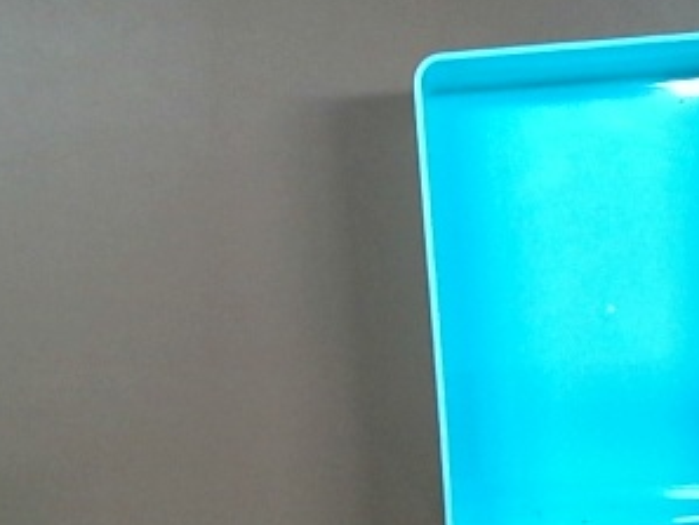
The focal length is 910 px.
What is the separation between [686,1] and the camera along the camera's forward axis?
574 millimetres

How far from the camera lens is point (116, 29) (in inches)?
22.79

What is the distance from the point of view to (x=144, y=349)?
0.60 meters

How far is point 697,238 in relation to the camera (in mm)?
585

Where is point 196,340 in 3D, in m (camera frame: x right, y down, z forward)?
(-0.100, 0.051, 0.596)

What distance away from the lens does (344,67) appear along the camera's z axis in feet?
1.90

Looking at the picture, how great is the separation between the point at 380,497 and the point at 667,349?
8.38 inches

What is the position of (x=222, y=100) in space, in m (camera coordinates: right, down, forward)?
(-0.081, -0.102, 0.582)

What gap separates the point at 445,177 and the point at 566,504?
0.761 ft

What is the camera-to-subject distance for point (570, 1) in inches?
22.61

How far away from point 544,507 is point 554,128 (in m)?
0.25

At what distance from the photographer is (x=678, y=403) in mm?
594

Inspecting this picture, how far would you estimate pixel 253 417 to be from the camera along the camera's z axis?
1.970 ft

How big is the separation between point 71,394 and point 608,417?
0.35 metres

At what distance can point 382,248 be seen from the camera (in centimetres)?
58.9

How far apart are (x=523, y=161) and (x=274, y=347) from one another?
201mm

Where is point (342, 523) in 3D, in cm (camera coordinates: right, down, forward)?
(-0.5, 17.6, 60.6)

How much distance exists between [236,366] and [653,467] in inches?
11.17
